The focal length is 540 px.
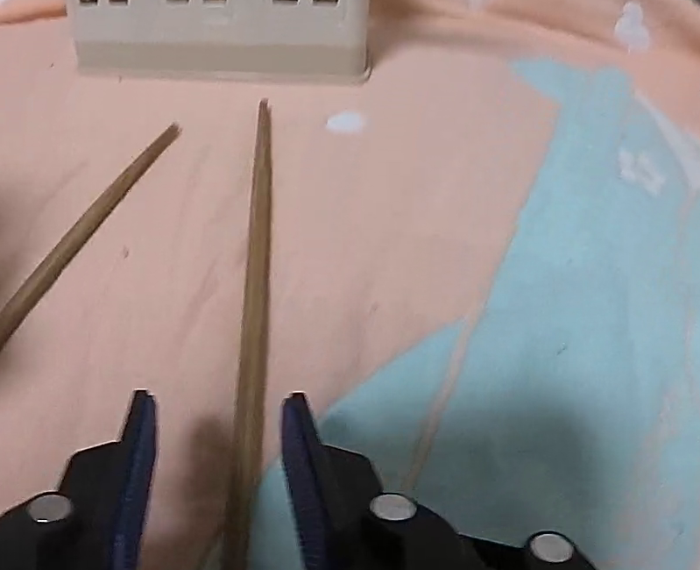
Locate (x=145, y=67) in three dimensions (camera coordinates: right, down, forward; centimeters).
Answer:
(-12.0, -13.6, 29.6)

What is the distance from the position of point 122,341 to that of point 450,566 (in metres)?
0.135

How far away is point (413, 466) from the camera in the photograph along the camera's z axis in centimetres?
14.9

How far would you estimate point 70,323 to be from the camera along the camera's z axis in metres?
0.168

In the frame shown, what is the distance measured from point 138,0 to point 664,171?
32.4 cm

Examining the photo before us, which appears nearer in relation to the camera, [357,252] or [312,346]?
[312,346]

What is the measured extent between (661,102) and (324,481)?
396mm

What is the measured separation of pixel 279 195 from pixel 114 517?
0.559ft

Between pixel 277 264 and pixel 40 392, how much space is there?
9.6 centimetres

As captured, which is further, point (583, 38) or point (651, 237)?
point (583, 38)

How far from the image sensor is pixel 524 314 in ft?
0.630

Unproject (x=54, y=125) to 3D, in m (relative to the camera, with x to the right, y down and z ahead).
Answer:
(-0.160, -0.090, 0.257)

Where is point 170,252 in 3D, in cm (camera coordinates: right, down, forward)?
(-6.8, -1.3, 19.7)

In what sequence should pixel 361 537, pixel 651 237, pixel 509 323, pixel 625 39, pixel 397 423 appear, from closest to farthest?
pixel 361 537, pixel 397 423, pixel 509 323, pixel 651 237, pixel 625 39

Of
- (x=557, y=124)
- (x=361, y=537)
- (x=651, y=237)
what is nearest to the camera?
(x=361, y=537)

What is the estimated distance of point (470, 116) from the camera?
289mm

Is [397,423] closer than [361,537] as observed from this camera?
No

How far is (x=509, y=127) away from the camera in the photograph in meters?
0.286

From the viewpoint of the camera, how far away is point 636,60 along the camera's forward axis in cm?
38.2

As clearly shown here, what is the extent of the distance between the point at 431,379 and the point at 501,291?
0.050m

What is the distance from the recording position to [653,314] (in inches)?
7.81

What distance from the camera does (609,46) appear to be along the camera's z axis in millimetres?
389

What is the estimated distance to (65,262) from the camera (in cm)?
18.6
